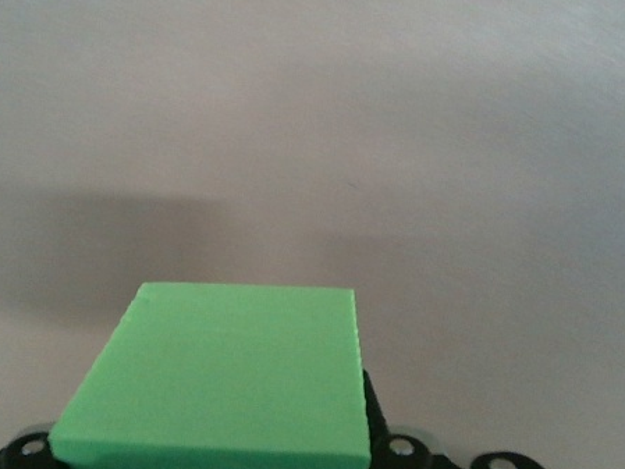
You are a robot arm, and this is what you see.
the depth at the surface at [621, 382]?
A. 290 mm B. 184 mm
A. 290 mm
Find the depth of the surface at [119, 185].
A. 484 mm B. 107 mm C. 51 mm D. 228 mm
D. 228 mm
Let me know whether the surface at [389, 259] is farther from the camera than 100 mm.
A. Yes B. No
A. Yes
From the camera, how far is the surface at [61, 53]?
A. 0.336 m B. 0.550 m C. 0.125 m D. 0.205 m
D. 0.205 m
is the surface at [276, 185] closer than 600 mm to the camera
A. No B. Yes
B. Yes
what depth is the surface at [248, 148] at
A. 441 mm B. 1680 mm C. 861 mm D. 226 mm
D. 226 mm
